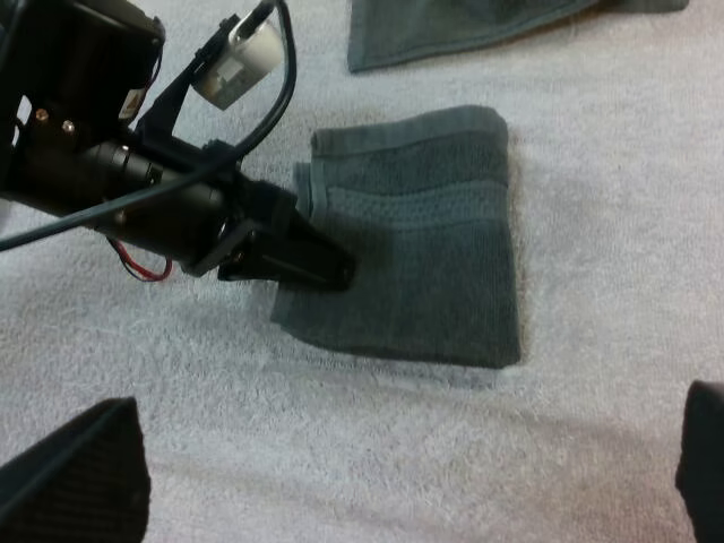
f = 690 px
At what distance from the camera does the folded towel at (434, 259) appear? Roughly is fine. Don't use digits.
Answer:
forty-four centimetres
What's the camera's distance to the surface at (695, 252)? Roughly is fine. Don't use digits.
Answer:
forty centimetres
how far is the folded towel at (434, 259) from the surface at (586, 451) in real life
Roughly is fine. Don't use digits.
Answer:
fourteen centimetres
What is the depth value of the surface at (586, 451)? Roughly is fine. Don't use digits.
Answer:
thirty-eight centimetres
Report the point-to-point distance between the surface at (380, 480) and the surface at (695, 252). Roughly is fine. Don't use digits.
Answer:
twenty-two centimetres
What's the as-the-crow-flies distance from the surface at (463, 316) to the surface at (101, 229)? Roughly is fine. Don't use digits.
Answer:
twenty-one centimetres
